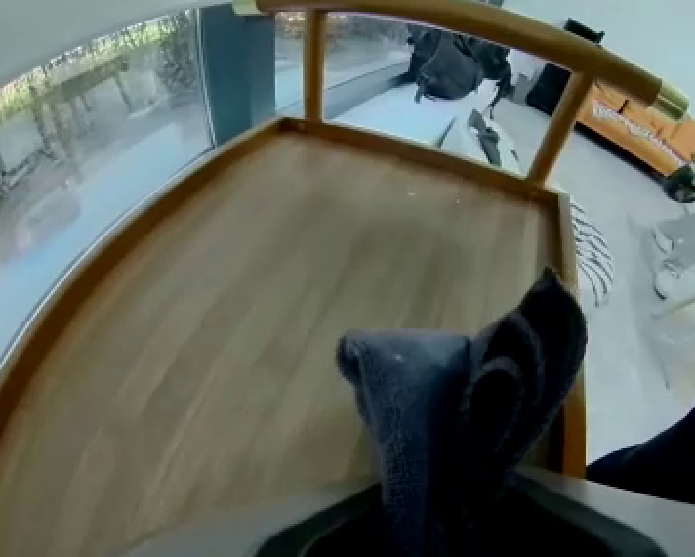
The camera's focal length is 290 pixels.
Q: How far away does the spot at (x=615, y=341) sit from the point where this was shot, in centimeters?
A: 91.3
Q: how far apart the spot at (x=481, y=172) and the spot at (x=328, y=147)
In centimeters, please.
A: 14.2
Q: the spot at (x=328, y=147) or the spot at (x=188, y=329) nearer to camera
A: spot at (x=188, y=329)
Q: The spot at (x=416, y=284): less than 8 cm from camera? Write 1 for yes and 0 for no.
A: 0
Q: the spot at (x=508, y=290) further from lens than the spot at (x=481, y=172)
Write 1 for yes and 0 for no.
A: 0
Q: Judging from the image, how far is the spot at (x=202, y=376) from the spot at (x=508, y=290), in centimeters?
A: 17.8
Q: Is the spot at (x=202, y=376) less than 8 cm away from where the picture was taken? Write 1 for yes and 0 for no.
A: 0
